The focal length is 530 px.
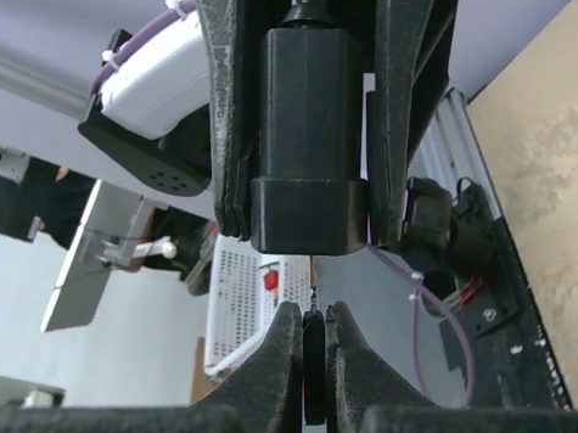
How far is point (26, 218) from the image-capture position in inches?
48.66

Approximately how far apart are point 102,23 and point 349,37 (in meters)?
0.700

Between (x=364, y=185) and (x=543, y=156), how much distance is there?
560mm

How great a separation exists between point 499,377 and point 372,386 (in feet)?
1.698

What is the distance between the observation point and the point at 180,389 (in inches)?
116.14

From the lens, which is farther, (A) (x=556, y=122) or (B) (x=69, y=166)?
(B) (x=69, y=166)

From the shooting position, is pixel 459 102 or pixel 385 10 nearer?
pixel 385 10

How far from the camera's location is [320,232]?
114 millimetres

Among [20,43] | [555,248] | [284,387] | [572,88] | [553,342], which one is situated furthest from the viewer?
[20,43]

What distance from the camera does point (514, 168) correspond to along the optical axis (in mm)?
634

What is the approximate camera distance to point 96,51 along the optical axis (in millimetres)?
760

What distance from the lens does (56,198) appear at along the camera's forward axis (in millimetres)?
1307

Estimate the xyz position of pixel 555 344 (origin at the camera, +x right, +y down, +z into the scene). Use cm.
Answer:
(26.3, 12.6, 49.6)

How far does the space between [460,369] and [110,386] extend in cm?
258.7

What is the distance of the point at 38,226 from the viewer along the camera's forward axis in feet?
4.153

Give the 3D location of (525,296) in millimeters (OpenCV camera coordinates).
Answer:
(253, 85, 546)

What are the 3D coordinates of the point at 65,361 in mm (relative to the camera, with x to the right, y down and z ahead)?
(-1156, 756, 2756)

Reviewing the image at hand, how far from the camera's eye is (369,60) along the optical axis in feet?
0.432

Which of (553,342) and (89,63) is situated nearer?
(553,342)

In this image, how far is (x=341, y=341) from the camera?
0.349ft

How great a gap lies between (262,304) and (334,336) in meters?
0.998

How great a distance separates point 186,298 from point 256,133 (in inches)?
125.82

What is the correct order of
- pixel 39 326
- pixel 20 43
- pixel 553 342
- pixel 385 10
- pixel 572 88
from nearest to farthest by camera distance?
pixel 385 10
pixel 553 342
pixel 572 88
pixel 20 43
pixel 39 326
